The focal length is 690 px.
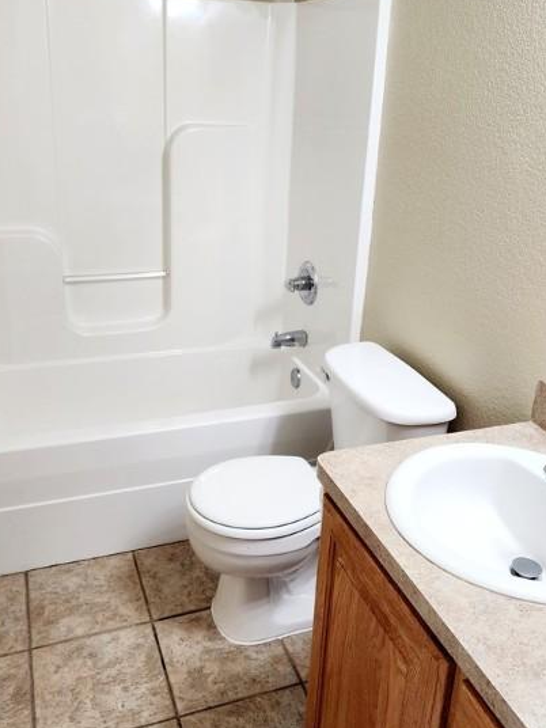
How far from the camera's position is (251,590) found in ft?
6.62

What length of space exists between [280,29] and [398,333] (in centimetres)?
139

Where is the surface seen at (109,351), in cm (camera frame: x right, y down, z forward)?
(-68, -6, 288)

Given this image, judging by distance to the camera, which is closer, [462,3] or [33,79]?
[462,3]

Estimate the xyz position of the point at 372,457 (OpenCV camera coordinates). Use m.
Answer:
(0.19, 0.18, 1.36)

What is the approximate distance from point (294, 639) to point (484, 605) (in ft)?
3.82

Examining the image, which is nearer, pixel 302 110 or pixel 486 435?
pixel 486 435

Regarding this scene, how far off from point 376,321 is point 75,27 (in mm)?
1519

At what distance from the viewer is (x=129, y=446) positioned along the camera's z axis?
2.21 meters

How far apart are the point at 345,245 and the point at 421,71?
65 cm

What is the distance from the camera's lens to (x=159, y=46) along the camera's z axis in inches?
99.7

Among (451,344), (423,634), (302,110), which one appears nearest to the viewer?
(423,634)

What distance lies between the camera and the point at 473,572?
1.06 metres

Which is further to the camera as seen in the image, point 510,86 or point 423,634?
point 510,86

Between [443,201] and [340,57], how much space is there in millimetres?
772

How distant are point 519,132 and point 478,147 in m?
0.15

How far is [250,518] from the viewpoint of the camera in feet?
6.00

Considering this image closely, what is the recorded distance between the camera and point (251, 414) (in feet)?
7.70

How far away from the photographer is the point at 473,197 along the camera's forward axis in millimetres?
1681

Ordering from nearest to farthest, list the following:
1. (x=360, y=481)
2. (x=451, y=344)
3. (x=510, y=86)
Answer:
1. (x=360, y=481)
2. (x=510, y=86)
3. (x=451, y=344)

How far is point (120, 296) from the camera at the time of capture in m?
2.84

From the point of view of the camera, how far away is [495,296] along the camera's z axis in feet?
5.36

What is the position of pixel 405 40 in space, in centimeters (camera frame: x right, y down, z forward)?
(38, -92, 189)
